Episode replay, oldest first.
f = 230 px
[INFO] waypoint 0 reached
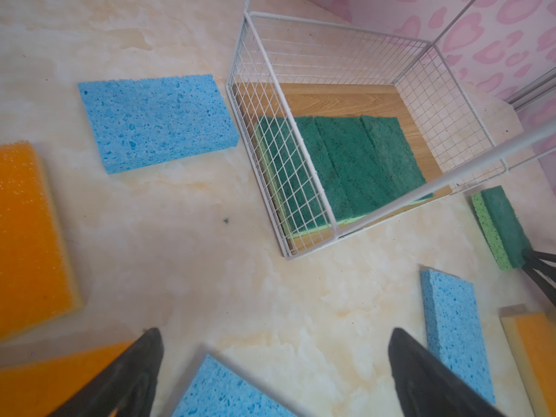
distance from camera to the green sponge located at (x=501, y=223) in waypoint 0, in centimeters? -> about 36.6 centimeters
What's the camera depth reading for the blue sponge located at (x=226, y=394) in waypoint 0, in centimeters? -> about 16.2 centimeters
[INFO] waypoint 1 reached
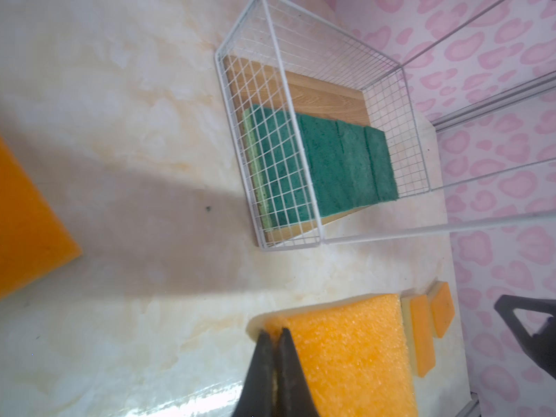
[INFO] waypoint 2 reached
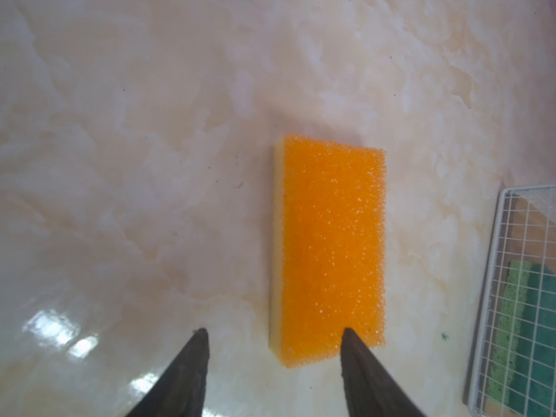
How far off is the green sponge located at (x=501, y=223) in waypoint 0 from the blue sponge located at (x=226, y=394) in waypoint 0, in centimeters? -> about 44.2 centimeters
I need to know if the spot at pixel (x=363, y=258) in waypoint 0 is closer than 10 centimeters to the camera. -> no
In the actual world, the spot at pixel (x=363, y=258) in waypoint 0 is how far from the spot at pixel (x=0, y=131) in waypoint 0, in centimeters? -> about 33.8 centimeters
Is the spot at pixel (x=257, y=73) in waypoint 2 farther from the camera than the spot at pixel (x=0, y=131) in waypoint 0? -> no
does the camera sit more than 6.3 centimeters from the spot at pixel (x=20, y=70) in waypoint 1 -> yes
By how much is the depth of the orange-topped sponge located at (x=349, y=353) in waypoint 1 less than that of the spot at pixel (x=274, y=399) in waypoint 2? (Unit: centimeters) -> 2.6 centimeters
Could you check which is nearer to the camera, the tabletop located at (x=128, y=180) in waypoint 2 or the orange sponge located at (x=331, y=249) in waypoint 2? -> the tabletop
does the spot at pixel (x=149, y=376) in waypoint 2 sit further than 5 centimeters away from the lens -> yes
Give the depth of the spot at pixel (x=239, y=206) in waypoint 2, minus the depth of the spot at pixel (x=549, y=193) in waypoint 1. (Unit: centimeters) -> -46.0 centimeters
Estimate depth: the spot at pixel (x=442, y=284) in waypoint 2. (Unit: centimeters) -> about 20.2 centimeters
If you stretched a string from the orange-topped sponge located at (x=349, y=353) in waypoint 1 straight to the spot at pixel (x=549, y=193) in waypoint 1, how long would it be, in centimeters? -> about 80.5 centimeters
